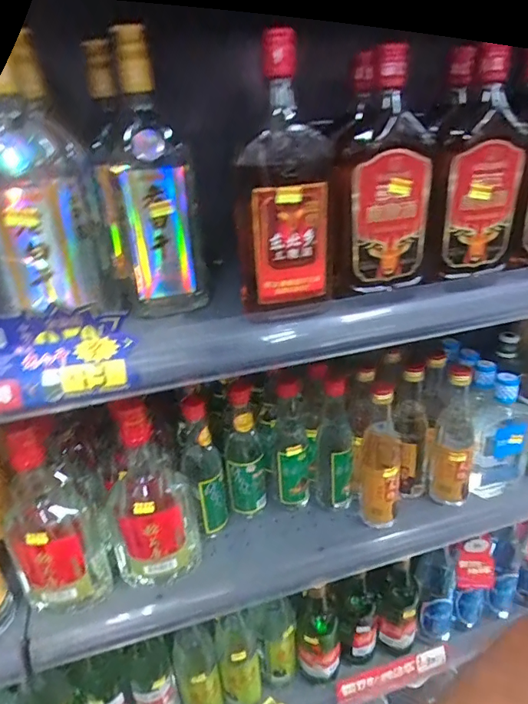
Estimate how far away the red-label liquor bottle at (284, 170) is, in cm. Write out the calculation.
Edge pixels: (284, 26), (284, 306)
True span ≈ 25.7 cm
Apparent span = 306 − 26 = 280 px
Focal length ≈ 470 px
Depth = focal length × true span / apparent span = 470 × 25.7 / 280 = 43.1 cm
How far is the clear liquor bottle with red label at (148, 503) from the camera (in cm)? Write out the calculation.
Edge pixels: (131, 400), (164, 582)
True span ≈ 23.0 cm
Apparent span = √((164 − 131)² + (582 − 400)²) = 185 px
Depth = focal length × true span / apparent span = 470 × 23.0 / 185 = 58.4 cm
